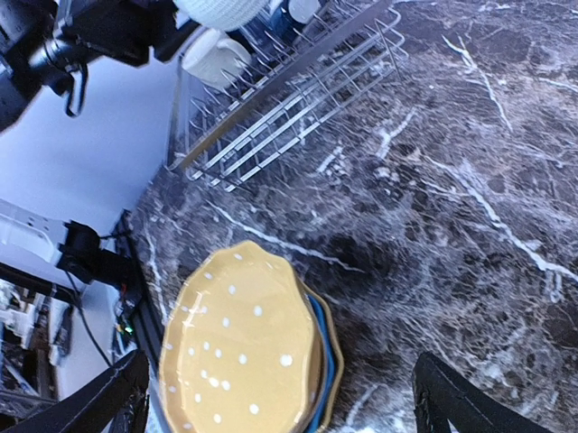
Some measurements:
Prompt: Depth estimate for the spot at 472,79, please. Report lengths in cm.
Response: Approximately 25.6 centimetres.

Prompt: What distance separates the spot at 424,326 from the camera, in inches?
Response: Close to 8.2 inches.

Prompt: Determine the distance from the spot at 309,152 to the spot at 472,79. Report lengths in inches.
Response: Estimated: 8.1 inches.

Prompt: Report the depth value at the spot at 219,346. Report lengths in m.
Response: I'd estimate 0.251 metres.

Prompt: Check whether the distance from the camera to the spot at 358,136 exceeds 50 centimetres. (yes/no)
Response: no

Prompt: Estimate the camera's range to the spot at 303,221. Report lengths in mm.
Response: I'd estimate 327 millimetres.

